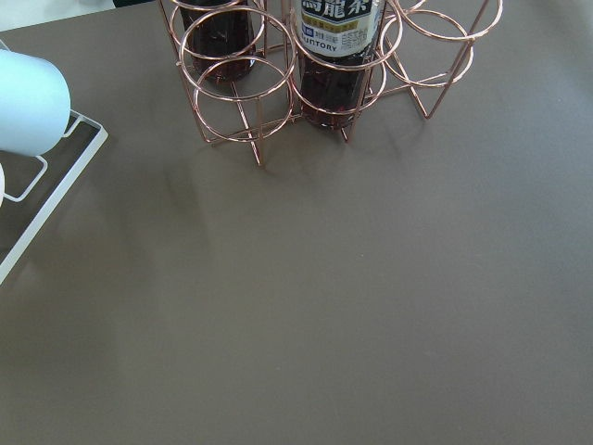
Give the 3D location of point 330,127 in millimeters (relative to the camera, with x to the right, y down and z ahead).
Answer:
(33, -97, 428)

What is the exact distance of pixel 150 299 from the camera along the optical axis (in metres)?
0.38

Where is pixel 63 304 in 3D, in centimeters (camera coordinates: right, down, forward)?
(-20.1, 6.9, 37.1)

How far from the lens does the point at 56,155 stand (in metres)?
0.41

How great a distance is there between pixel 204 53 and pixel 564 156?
0.37m

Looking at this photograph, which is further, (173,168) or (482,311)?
(173,168)

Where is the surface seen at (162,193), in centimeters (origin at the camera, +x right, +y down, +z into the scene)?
(-12.7, -3.0, 40.7)

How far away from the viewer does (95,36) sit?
0.46 metres

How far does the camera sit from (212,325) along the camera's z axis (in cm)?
37.0

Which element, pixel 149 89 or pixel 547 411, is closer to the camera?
pixel 547 411

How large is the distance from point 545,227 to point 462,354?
0.486 feet

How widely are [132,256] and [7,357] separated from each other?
128 mm

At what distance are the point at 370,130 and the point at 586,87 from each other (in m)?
0.24

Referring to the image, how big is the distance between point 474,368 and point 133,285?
0.992ft

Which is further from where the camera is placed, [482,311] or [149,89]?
[149,89]

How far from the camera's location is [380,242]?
39.8 cm

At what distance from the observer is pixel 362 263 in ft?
1.28

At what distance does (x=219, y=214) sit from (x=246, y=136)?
8.6 centimetres

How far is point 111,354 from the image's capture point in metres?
0.36

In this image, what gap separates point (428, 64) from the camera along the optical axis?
0.46 meters

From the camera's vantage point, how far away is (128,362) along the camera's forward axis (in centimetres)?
35.8
